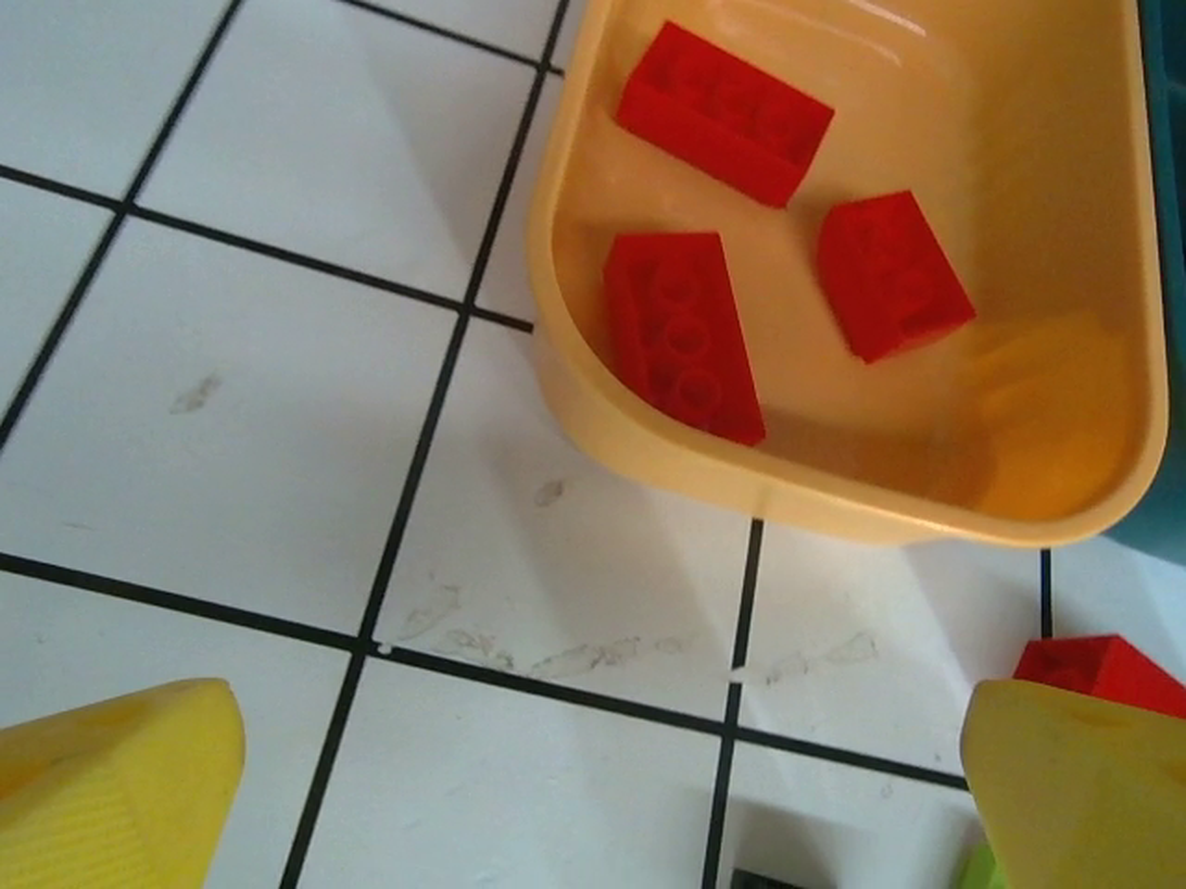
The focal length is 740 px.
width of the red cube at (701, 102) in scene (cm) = 3.6
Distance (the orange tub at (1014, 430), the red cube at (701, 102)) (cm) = 13.9
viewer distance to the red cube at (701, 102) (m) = 0.231
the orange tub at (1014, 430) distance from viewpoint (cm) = 21.5
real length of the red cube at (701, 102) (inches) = 2.5
